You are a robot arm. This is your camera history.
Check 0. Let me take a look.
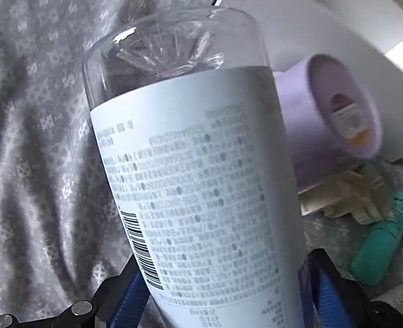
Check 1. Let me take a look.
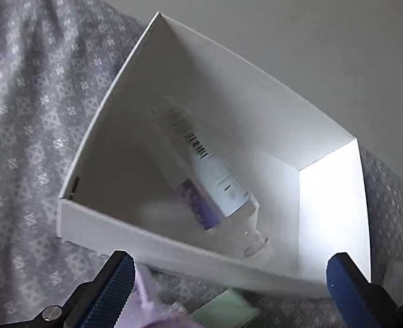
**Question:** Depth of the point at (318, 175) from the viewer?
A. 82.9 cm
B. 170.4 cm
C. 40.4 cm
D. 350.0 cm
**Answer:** C. 40.4 cm

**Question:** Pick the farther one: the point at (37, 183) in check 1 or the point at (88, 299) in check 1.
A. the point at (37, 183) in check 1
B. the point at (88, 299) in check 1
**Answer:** A. the point at (37, 183) in check 1

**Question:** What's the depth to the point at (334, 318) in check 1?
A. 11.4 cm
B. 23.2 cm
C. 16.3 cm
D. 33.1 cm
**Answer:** D. 33.1 cm

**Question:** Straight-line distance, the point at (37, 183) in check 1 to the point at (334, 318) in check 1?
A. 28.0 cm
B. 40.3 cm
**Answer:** B. 40.3 cm

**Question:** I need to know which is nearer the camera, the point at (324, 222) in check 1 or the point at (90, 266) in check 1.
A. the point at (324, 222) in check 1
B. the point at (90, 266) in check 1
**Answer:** B. the point at (90, 266) in check 1

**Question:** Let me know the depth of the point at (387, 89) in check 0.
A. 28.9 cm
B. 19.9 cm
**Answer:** B. 19.9 cm

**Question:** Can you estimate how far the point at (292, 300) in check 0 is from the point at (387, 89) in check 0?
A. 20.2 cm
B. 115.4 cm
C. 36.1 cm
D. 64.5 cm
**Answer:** A. 20.2 cm

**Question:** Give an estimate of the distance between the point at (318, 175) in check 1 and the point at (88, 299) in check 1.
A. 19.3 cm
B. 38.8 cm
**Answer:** B. 38.8 cm

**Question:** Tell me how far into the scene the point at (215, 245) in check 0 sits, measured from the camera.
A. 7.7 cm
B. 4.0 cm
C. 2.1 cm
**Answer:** A. 7.7 cm

